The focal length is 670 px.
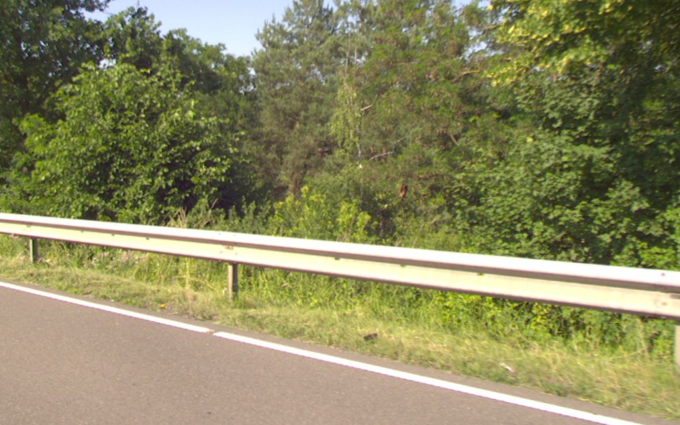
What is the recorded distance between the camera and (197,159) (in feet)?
44.7

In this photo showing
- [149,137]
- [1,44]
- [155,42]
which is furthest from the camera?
[155,42]

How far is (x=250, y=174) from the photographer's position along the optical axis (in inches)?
541

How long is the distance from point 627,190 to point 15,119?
1340 centimetres

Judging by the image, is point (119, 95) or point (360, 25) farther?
point (360, 25)

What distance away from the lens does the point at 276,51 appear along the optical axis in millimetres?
32396

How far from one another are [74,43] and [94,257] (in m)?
6.41

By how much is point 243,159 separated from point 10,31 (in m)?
6.20

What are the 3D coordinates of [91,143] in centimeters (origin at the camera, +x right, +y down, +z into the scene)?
(-476, -126, 1223)

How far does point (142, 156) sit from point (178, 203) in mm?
1168

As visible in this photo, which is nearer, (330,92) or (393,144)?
(393,144)

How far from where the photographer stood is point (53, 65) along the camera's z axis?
59.8 ft

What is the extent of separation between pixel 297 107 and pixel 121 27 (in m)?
13.7

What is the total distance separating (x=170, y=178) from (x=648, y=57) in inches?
325

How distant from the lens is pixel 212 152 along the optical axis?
13.2 meters

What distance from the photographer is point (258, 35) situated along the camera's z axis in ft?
121

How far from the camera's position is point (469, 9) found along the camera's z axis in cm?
1458

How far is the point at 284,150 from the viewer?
98.2 ft

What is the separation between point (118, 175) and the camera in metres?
12.9

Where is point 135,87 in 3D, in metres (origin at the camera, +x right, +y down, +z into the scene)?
(-4.24, -2.50, 13.32)

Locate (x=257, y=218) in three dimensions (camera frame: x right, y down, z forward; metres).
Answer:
(-1.73, 0.13, 13.79)

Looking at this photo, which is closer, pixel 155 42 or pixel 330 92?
pixel 155 42

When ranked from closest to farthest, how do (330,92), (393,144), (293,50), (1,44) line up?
(1,44) → (393,144) → (330,92) → (293,50)
